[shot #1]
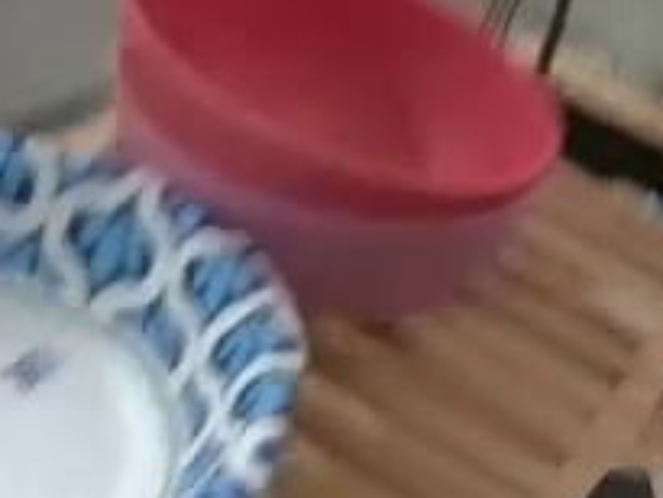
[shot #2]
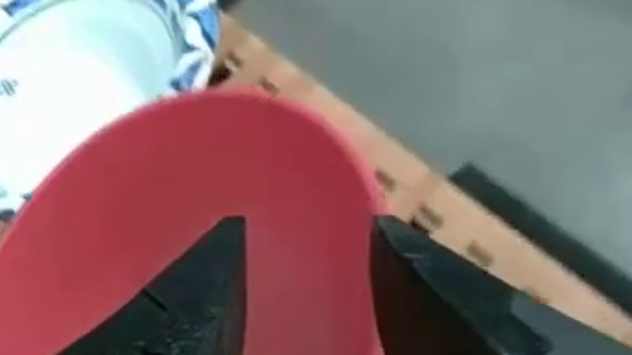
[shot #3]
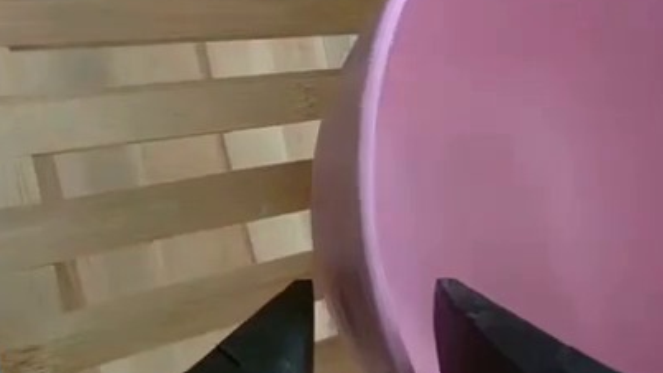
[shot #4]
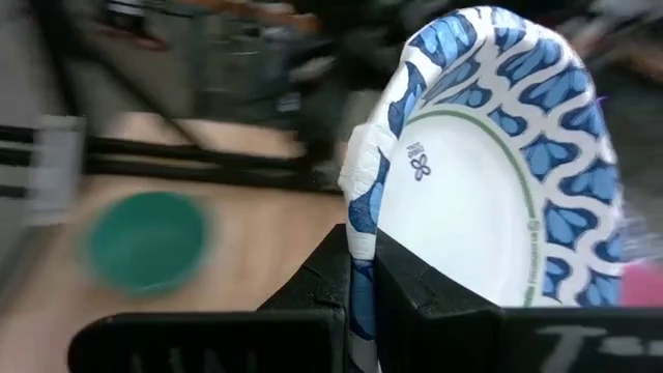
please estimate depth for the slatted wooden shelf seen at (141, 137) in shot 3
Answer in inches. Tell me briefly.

Roughly 5.6 inches.

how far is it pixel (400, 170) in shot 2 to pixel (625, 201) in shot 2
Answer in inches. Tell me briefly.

About 44.6 inches apart.

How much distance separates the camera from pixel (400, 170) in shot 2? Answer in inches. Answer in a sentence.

I'd estimate 11.4 inches.

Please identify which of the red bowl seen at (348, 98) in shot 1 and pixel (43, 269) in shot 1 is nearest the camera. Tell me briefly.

Pixel (43, 269) in shot 1, it seems.

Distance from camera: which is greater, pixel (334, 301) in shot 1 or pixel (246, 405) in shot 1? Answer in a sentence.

Pixel (334, 301) in shot 1 is more distant.

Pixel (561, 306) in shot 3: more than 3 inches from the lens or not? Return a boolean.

True

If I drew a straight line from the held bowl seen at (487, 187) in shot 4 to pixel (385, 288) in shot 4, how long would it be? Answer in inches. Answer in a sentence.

It's about 3.8 inches.

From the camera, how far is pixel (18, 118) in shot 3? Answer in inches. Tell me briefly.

Close to 5.2 inches.

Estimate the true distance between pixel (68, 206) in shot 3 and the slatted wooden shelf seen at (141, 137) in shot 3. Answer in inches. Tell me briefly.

About 1.0 inches.

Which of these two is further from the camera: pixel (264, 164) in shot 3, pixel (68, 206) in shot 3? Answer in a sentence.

The farther one is pixel (264, 164) in shot 3.

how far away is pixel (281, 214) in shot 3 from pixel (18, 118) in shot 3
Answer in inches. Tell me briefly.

About 2.8 inches apart.

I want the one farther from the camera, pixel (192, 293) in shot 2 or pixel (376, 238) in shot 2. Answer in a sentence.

Pixel (376, 238) in shot 2 is further.

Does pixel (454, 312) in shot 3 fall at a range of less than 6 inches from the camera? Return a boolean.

True

